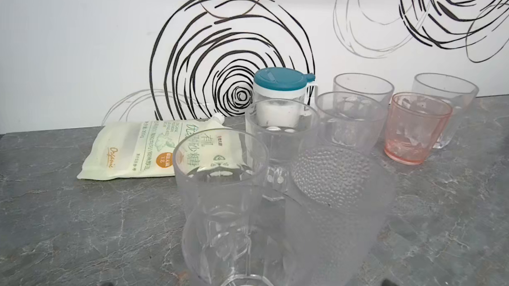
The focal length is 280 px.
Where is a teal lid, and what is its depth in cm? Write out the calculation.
Pixel: (272, 77)
Endpoints: (254, 79), (314, 79)
Apparent size = 314 - 254 = 60 px
True size ≈ 9.8 cm
Distance from the camera = focal length · true size / apparent size = 280 · 9.8 / 60 = 45.7 cm
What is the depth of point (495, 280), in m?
0.249
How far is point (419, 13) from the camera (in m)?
0.550
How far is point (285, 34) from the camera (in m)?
0.514
